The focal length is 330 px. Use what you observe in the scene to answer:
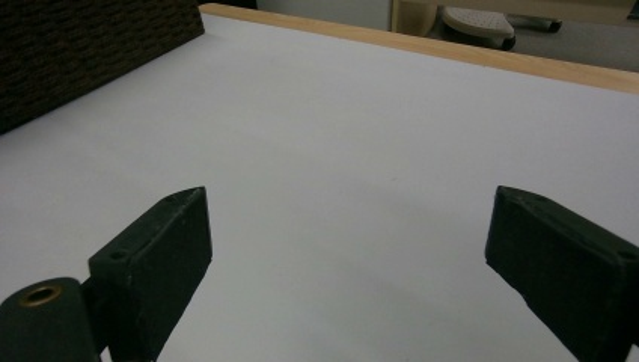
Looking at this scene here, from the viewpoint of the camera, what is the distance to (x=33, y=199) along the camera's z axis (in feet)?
0.938

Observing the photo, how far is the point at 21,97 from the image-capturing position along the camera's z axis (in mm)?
363

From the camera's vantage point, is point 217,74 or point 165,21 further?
point 165,21

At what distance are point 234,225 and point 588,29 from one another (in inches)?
82.54

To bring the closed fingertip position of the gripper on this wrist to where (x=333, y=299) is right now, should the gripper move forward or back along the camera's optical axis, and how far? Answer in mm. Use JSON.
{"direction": "forward", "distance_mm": 86}

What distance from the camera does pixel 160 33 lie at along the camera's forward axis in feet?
1.526

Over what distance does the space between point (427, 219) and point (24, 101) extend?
0.444 metres

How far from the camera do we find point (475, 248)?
21.4 centimetres

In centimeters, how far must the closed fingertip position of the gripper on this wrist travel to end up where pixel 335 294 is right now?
10.9

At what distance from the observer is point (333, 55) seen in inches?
17.01

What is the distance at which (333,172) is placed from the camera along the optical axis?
0.905 feet

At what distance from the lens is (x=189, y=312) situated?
201mm

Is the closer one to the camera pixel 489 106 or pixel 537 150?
pixel 537 150

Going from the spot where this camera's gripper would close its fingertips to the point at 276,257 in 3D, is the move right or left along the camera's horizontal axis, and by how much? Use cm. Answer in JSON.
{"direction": "left", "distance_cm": 3.8}

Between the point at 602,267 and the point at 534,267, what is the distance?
18 millimetres

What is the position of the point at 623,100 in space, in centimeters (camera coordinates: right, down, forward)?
(29.1, -7.7, 31.1)

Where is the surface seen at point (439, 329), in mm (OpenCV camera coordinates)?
(67, 82, 181)

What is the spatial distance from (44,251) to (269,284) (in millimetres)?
179

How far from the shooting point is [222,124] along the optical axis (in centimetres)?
34.2

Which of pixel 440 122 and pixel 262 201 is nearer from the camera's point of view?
pixel 262 201

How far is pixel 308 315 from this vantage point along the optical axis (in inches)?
7.59

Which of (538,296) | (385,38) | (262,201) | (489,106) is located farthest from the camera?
(385,38)

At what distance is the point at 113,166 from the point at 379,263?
26.1cm

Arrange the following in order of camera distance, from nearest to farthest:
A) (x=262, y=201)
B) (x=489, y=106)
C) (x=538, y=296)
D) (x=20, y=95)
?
(x=538, y=296) → (x=262, y=201) → (x=489, y=106) → (x=20, y=95)

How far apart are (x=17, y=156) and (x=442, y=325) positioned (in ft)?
1.379

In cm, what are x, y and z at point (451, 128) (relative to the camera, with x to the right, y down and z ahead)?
(12.3, -4.8, 30.3)

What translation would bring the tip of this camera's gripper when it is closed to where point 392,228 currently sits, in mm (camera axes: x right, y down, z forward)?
(43, 27, 119)
